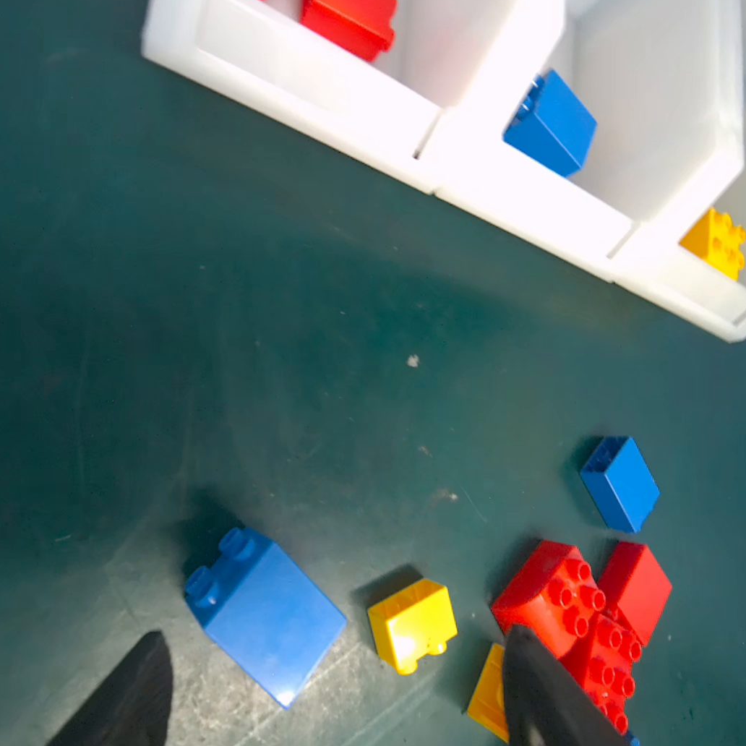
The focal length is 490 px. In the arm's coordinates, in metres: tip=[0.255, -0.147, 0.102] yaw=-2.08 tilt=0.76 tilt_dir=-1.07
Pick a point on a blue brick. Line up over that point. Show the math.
Blue brick: at (267, 611)
Spot straight below the gripper: (240, 540)
Error right in the image ≈ 0.007 m
Error up in the image ≈ -0.019 m
Image right, in the arm's axes = (cos(yaw), sin(yaw)) = (cos(-2.08), sin(-2.08)) = (-0.487, -0.873)
Image up, in the arm's axes = (-sin(yaw), cos(yaw)) = (0.873, -0.487)
Move = error right × image right + error up × image up = 0.007 × (-0.487, -0.873) + (-0.019) × (0.873, -0.487) = (-0.020, 0.003) m
Goal = tip + move = (0.255, -0.147) + (-0.020, 0.003) = (0.235, -0.144) m
Length of the move = √((-0.020)² + 0.003²) = 0.02022 m
Already lined up (within 0.02 m)? 0.02022 ≥ 0.02, so no
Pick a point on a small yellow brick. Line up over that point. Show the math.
Small yellow brick: at (411, 624)
Spot straight below the gripper: (240, 540)
Error right in the image ≈ 0.072 m
Error up in the image ≈ -0.039 m
Image right, in the arm's axes = (cos(yaw), sin(yaw)) = (cos(-2.08), sin(-2.08)) = (-0.487, -0.873)
Image up, in the arm's axes = (-sin(yaw), cos(yaw)) = (0.873, -0.487)
Move = error right × image right + error up × image up = 0.072 × (-0.487, -0.873) + (-0.039) × (0.873, -0.487) = (-0.069, -0.044) m
Goal = tip + move = (0.255, -0.147) + (-0.069, -0.044) = (0.186, -0.191) m
Length of the move = √((-0.069)² + (-0.044)²) = 0.082 m
Already lined up (within 0.02 m)? 0.082 ≥ 0.02, so no
